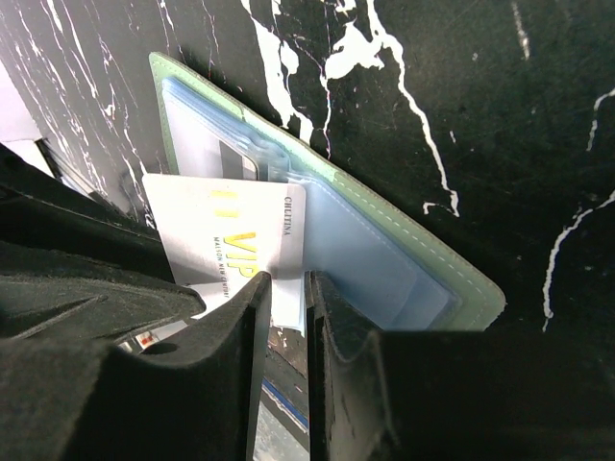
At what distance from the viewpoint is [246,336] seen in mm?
95

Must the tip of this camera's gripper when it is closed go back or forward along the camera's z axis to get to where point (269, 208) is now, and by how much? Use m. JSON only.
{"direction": "back", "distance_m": 0.022}

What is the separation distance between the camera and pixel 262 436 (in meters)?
0.453

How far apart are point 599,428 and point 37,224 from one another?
155 millimetres

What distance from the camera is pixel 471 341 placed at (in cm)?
3.3

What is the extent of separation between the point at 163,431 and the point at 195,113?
11.6 centimetres

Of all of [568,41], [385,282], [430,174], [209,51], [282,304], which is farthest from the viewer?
[282,304]

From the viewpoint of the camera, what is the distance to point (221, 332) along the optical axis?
0.271 feet

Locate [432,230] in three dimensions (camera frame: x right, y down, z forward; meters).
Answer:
(0.033, -0.001, 0.101)

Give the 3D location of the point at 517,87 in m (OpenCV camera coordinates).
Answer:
(0.039, -0.027, 0.069)

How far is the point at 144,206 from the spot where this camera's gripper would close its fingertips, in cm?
21.2

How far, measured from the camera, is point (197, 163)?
0.508 feet

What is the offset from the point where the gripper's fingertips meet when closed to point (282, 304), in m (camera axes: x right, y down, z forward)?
(-0.003, 0.013, 0.011)

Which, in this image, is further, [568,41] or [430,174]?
[430,174]

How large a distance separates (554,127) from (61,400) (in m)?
0.082

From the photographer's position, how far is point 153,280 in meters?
0.140

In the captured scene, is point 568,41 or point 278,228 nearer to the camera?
point 568,41

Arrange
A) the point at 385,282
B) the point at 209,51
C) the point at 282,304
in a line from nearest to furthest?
the point at 385,282
the point at 209,51
the point at 282,304

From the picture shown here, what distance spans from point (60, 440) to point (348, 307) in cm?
7.7

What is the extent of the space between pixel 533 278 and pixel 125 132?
256 mm

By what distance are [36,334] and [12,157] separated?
2.62 inches

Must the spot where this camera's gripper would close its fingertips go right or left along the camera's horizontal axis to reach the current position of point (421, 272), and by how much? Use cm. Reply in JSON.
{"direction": "right", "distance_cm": 3.8}

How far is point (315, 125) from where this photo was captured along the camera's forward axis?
11.5 cm

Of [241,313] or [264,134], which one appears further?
[264,134]

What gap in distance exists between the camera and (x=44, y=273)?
121 millimetres

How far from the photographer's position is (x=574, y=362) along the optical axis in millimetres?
32

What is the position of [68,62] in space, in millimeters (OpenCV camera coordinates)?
(-174, -125, 272)
